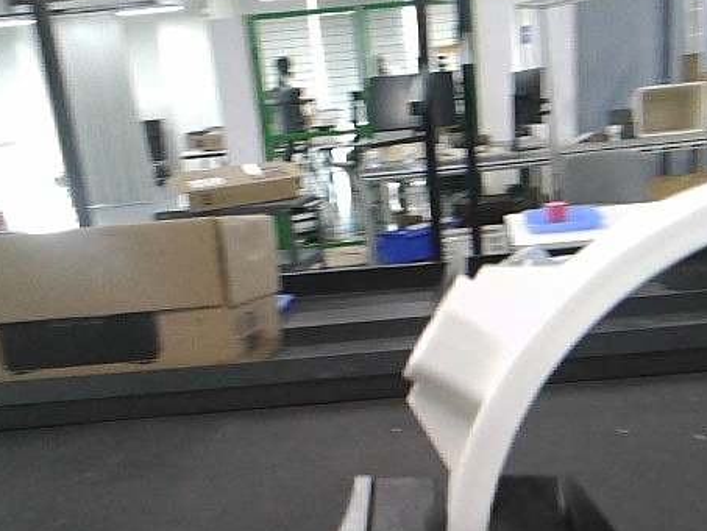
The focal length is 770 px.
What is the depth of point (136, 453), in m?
1.029
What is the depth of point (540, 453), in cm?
92.0
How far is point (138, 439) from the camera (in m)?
1.070
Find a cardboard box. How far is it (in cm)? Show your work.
Position in the image: (116, 299)
Opposite edges: (113, 227), (125, 370)
Size in pixels = sqrt((125 - 113)^2 + (370 - 227)^2) = 144 px
Real size ≈ 20.7 cm
Depth = focal length * real size / size in pixels = 770 * 20.7 / 144 = 110.7 cm
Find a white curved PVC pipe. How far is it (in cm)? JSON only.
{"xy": [504, 325], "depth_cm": 9.8}
